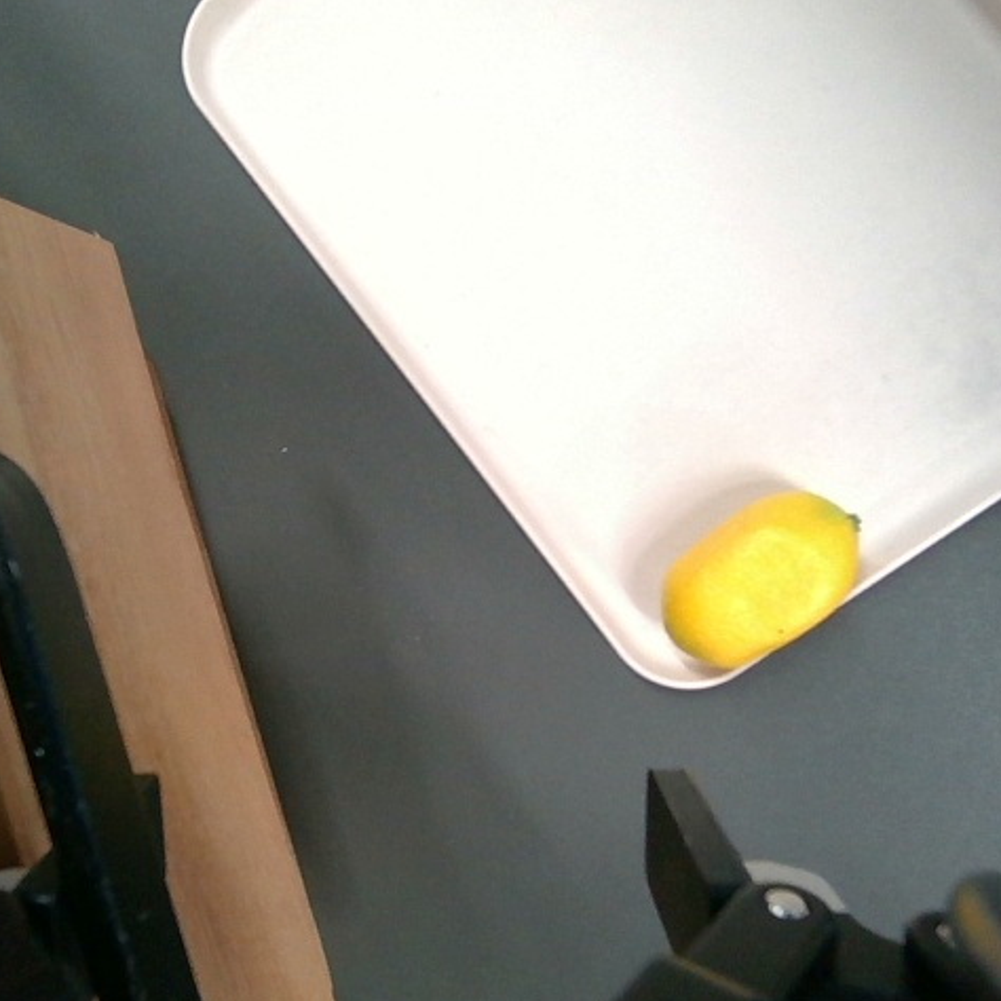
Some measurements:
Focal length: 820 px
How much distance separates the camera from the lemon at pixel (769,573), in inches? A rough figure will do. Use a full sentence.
Measured from the camera, the lemon at pixel (769,573) is 12 inches away.
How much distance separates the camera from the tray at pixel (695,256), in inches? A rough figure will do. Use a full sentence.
Measured from the camera, the tray at pixel (695,256) is 13 inches away.
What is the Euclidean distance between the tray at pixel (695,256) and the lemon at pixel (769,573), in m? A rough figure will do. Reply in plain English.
Straight-line distance, the tray at pixel (695,256) to the lemon at pixel (769,573): 0.14 metres.
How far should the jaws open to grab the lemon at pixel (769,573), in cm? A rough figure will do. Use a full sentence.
Measured across, the lemon at pixel (769,573) comes to 5 centimetres.
